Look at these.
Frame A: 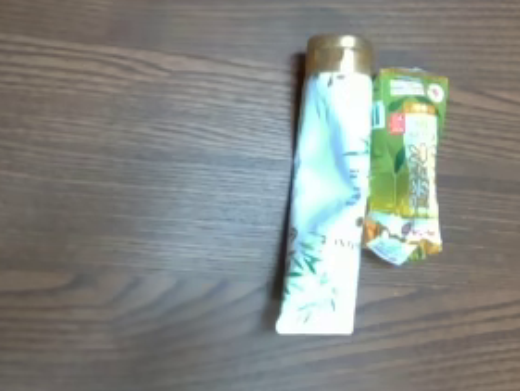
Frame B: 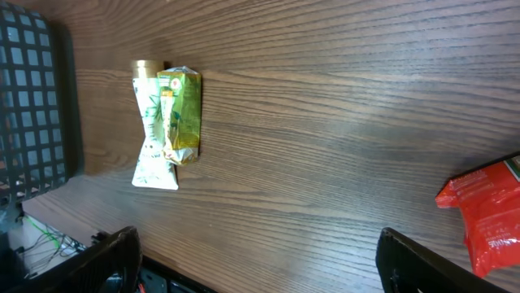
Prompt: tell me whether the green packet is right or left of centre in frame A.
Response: right

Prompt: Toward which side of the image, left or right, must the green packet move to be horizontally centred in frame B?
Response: right

